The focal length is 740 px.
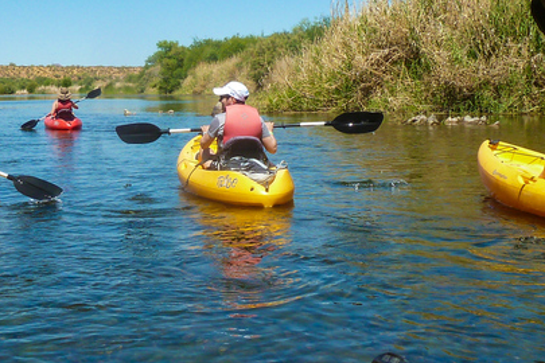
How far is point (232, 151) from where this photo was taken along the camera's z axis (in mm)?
8494

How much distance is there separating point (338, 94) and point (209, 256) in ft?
58.1

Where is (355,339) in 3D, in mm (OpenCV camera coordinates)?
(481, 915, 4303)

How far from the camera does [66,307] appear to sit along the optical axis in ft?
16.1

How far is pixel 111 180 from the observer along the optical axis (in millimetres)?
10951

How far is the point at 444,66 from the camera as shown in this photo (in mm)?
20429

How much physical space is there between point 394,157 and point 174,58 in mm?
62037

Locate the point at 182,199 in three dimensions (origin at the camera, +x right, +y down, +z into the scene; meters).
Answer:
(-1.11, 0.22, 9.09)

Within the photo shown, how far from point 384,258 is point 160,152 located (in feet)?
32.4

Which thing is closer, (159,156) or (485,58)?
(159,156)

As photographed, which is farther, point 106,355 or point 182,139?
point 182,139

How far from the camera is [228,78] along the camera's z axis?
163 ft

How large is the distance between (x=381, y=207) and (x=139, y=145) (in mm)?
9923

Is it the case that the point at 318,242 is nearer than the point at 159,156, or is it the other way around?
the point at 318,242

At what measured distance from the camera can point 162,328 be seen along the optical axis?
4.49m

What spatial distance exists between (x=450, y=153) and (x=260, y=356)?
9925 millimetres

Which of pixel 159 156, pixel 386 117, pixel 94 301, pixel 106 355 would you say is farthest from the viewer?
pixel 386 117

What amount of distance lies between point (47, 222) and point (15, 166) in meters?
5.76

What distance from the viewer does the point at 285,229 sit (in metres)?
7.32

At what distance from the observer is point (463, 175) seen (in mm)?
10662

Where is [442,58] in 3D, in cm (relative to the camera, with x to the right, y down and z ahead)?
(457, -332, 2032)

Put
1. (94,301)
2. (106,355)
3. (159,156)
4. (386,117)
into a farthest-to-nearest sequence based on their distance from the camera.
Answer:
1. (386,117)
2. (159,156)
3. (94,301)
4. (106,355)

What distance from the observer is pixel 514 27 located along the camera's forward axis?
19.7 metres
